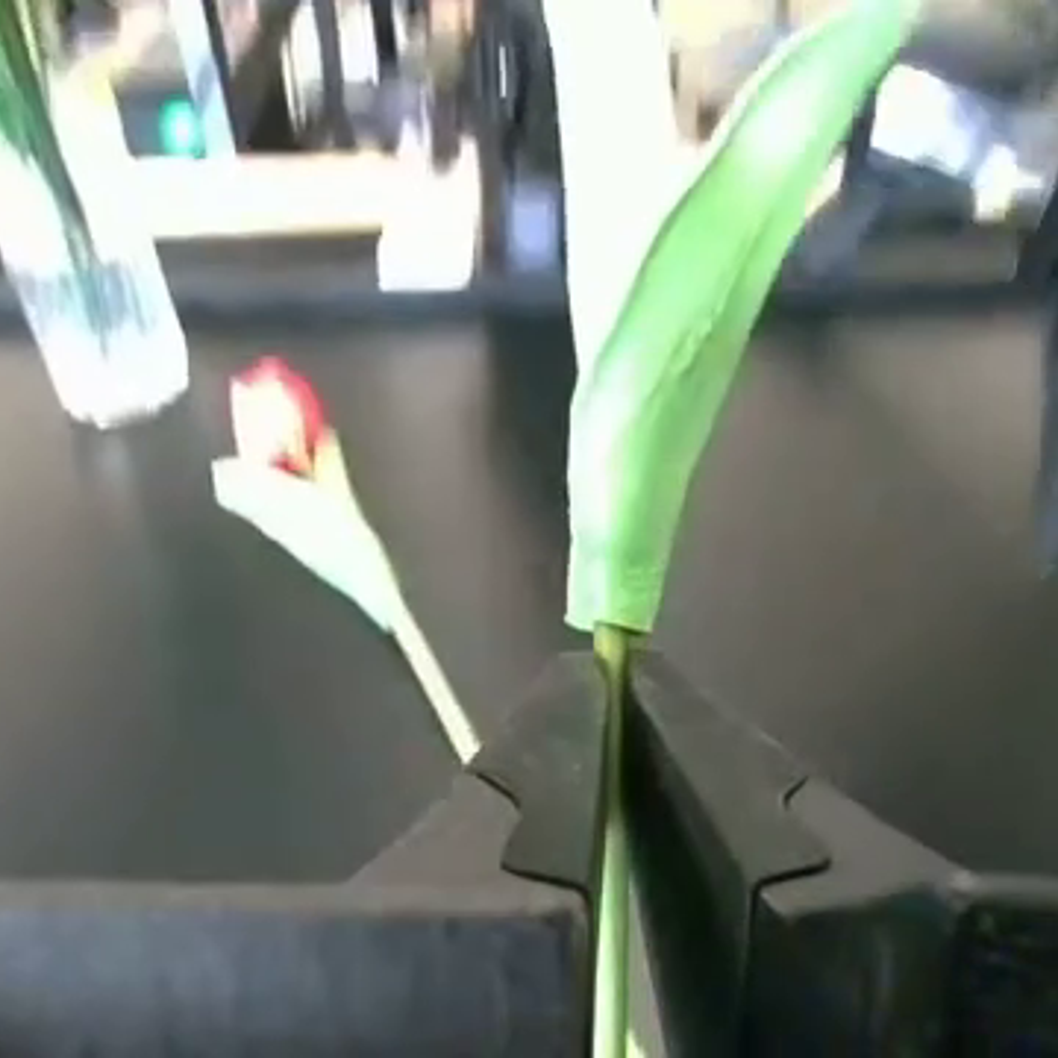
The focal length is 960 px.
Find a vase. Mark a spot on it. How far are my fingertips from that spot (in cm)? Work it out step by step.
Where the fingertips would meet: at (617, 703), depth ≈ 11.0 cm
Vase: at (95, 292), depth ≈ 41.4 cm
Ahead = object depth − fingertip depth = 41.4 − 11.0 = 30.4 cm
Right of the fingertips ≈ -20.0 cm
Down from the fingertips ≈ -12.6 cm
Distance = √(ahead² + right² + down²) = √(30.4² + (-20.0)² + (-12.6)²) = 38.5 cm
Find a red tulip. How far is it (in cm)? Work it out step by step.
Position in the image: (277, 415)
Edges: (230, 398), (328, 429)
Apparent size = √((328 − 230)² + (429 − 398)²) = 103 px
Real size ≈ 4.7 cm
Distance = focal length × real size / apparent size = 960 × 4.7 / 103 = 43.8 cm
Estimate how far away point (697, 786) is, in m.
0.072
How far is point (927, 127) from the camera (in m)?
0.209
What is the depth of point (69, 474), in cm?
42.6
